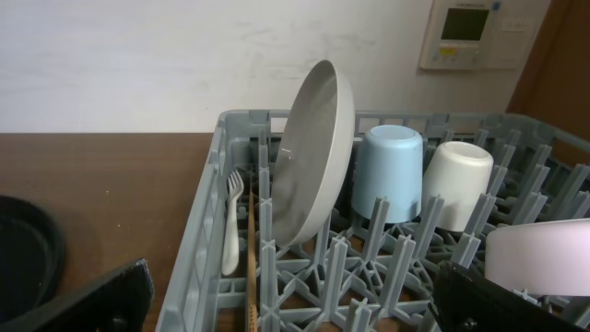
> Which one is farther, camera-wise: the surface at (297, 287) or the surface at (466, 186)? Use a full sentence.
Ranking the surface at (297, 287) and the surface at (466, 186) by depth, the farther comes out as the surface at (466, 186).
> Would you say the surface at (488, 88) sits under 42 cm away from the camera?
no
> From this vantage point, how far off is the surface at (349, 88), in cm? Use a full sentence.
The camera sees the surface at (349, 88) at a depth of 23.7 cm.
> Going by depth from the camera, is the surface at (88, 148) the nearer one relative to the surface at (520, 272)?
no
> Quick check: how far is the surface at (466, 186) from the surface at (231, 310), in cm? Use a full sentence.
distance from the surface at (466, 186) to the surface at (231, 310) is roughly 26.5 cm
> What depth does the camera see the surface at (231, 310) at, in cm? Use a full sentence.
Seen from the camera, the surface at (231, 310) lies at a depth of 26.1 cm.
